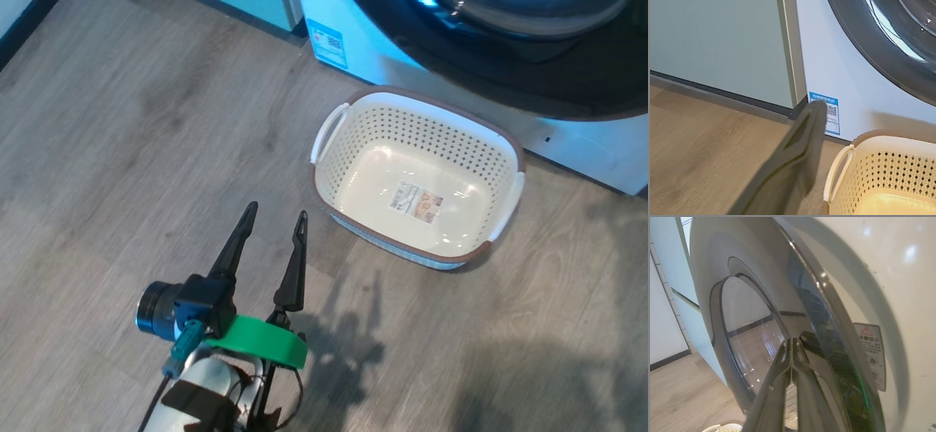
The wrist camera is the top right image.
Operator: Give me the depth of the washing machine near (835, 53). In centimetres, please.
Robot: 57.1 cm.
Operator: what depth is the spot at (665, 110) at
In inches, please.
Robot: 38.6 in.
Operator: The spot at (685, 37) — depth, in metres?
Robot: 0.782 m.
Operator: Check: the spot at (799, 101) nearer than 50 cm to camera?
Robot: No.
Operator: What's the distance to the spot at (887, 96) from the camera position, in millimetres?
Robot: 570 mm.
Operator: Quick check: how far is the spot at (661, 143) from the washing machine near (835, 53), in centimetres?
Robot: 52.3 cm.
